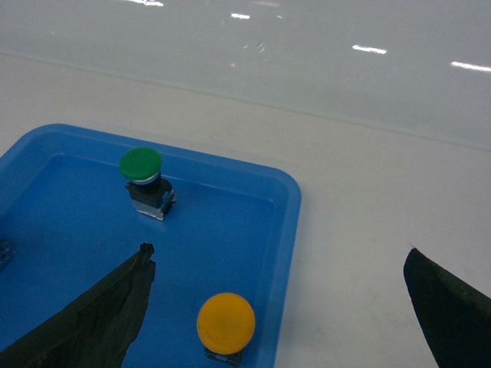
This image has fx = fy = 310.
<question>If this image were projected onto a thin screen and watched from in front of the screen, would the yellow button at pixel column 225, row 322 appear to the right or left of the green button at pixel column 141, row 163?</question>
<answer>Right.</answer>
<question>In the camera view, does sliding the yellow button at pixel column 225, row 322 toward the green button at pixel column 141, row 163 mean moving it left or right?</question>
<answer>Left.</answer>
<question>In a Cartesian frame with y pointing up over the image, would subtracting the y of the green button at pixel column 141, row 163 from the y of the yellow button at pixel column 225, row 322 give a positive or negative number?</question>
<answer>Negative.</answer>
